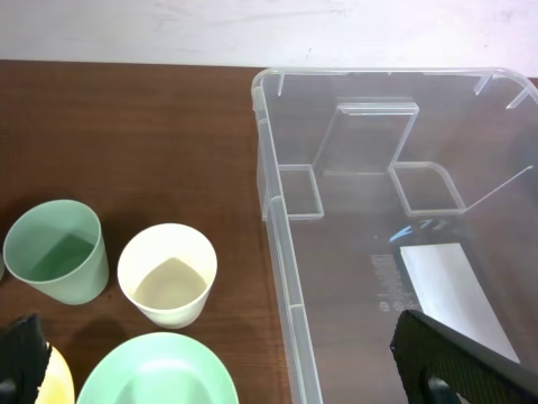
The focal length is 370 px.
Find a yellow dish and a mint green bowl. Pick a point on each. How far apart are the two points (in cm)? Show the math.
Yellow dish: at (57, 379), depth ~ 29.3 cm
Mint green bowl: at (158, 372), depth ~ 31.6 cm
Difference in the image plane ~ 7.8 cm
Depth difference = 31.6 - 29.3 = 2.3 cm
Straight-line distance = sqrt(difference in the image plane**2 + depth difference**2) = sqrt(7.8**2 + 2.3**2) = 8.1 cm
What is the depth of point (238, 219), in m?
0.417
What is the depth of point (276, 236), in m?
0.263
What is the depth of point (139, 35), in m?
0.543
